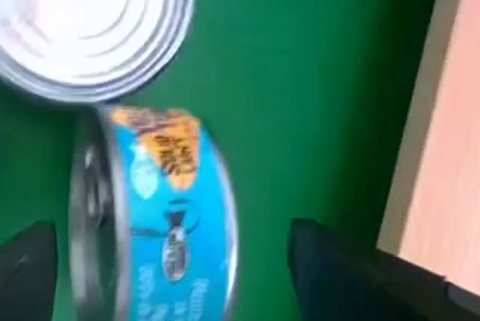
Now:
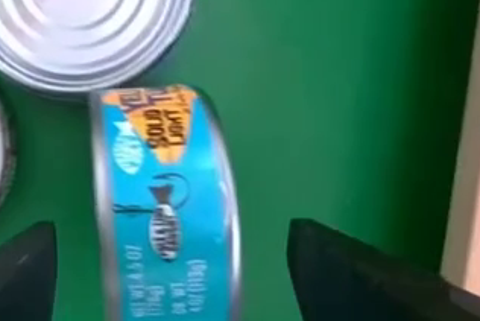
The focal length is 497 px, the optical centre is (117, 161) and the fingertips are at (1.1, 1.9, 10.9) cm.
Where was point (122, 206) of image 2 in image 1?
[138, 229]
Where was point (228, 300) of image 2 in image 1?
[220, 319]
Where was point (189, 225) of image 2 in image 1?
[196, 250]
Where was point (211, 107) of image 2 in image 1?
[213, 137]
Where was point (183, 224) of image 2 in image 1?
[191, 249]
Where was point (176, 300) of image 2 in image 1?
[177, 317]
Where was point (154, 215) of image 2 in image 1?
[167, 239]
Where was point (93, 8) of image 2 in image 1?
[93, 21]
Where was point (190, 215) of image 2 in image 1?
[198, 240]
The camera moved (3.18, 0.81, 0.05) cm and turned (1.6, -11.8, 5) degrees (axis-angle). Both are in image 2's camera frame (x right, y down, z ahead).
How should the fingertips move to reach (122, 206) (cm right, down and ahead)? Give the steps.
Same point in image 1: (138, 229)
Lens distortion: small
Corrected for the turn = (138, 229) rotated by (-1.6, 11.8, -5) degrees = (250, 239)
Parallax in x = 250 - 122 = 128 px
Pixels from centre = 250 - 117 = 133 px
Depth = (focal length * move right - pixels from centre * move ahead) / parallax = (497 * 3.18 - 133 * 0.05) / 128 = (1580.46 - 6.65) / 128 = 1573.81 / 128 = 12.3 cm
Right of the camera = (x - centre x) * depth / focal length = (122 - 117) * 12.3 / 497 = 0.1 cm
Down from the camera = (y - centre y) * depth / focal length = (206 - 161) * 12.3 / 497 = 1.1 cm
From the fingertips = (right, down, depth) - fingertips = (0.1, 1.1, 12.3) - (1.1, 1.9, 10.9) = (-1.0, -0.8, 1.4) cm
Would closing now pinch that exact spot? no
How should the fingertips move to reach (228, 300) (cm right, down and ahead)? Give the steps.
Same point in image 1: (220, 319)
Lens distortion: small
Corrected for the turn = (220, 319) rotated by (-1.6, 11.8, -5) degrees = (350, 331)
Parallax in x = 350 - 228 = 122 px
Pixels from centre = 350 - 117 = 233 px
Depth = (focal length * move right - pixels from centre * move ahead) / parallax = (497 * 3.18 - 233 * 0.05) / 122 = (1580.46 - 11.65) / 122 = 1568.81 / 122 = 12.9 cm
Right of the camera = (x - centre x) * depth / focal length = (228 - 117) * 12.9 / 497 = 2.9 cm
Down from the camera = (y - centre y) * depth / focal length = (300 - 161) * 12.9 / 497 = 3.6 cm
From the fingertips = (right, down, depth) - fingertips = (2.9, 3.6, 12.9) - (1.1, 1.9, 10.9) = (1.8, 1.7, 2.0) cm
Would closing now pinch that exact spot? no
